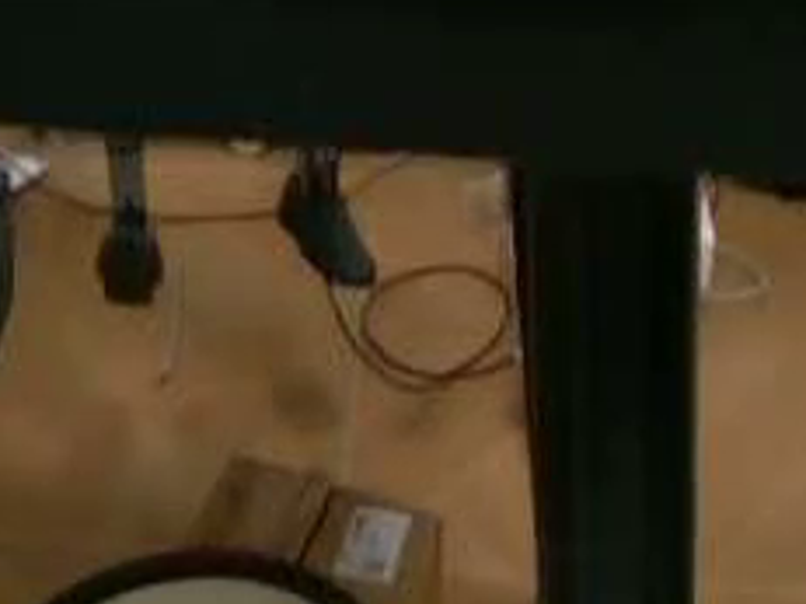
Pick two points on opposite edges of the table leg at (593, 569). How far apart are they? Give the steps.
True size ~ 4.3 cm
Edge pixels: (539, 569), (692, 569)
Size in the image = 692 - 539 = 153 px
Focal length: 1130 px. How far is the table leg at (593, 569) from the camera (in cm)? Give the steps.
Distance = focal length * true size / size in the image = 1130 * 4.3 / 153 = 31.8 cm
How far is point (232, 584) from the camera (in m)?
0.614
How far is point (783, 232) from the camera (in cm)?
183.2
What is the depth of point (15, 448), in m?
1.395
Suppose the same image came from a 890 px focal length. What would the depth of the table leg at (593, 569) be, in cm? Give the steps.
Distance = focal length * true size / size in the image = 890 * 4.3 / 153 = 25.0 cm
